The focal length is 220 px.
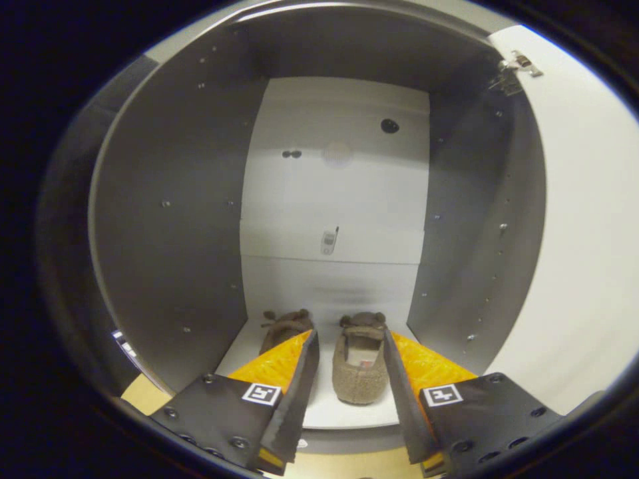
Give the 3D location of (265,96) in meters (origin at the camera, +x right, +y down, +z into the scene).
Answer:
(-0.131, -0.335, 0.346)

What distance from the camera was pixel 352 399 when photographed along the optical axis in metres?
0.185

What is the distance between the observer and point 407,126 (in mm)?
350

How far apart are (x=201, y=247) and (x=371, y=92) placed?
44.2 cm

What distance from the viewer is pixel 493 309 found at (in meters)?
0.163

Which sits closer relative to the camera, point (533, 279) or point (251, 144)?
point (533, 279)

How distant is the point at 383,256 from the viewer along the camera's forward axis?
1.241 ft

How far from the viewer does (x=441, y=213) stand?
30.8 cm

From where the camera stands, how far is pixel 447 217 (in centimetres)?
29.0

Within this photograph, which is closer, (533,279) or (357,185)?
(533,279)

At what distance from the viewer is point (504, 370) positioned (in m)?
0.114

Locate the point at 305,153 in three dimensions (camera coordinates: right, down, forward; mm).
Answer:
(-31, -176, 364)

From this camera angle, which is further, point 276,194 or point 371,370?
point 276,194

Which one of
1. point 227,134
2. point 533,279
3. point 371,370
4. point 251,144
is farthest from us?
point 251,144

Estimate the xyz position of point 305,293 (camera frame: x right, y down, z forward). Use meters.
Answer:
(-0.028, 0.115, 0.397)

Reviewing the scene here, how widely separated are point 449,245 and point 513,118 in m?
0.228

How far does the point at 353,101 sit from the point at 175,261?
0.424m

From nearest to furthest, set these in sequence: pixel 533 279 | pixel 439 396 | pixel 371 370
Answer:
pixel 439 396 → pixel 533 279 → pixel 371 370

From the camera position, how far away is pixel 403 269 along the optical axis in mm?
381

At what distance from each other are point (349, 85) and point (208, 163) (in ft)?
1.090

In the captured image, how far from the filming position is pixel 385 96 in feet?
1.121

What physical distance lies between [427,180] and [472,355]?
34.6cm
